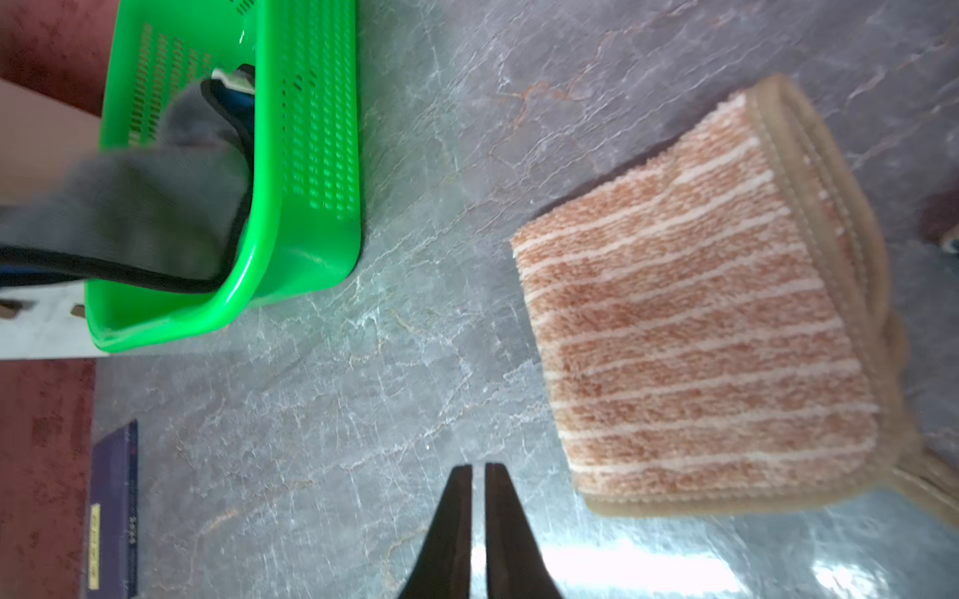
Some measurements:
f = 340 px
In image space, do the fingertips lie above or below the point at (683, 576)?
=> The fingertips appear above the point at (683, 576) in the image.
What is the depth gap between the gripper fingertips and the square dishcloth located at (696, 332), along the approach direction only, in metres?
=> The forward distance from the fingertips along the gripper's pointing direction to the square dishcloth located at (696, 332) is 0.054 m.
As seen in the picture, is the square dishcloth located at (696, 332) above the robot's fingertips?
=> Yep.
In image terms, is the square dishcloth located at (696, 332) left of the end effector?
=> Nope.
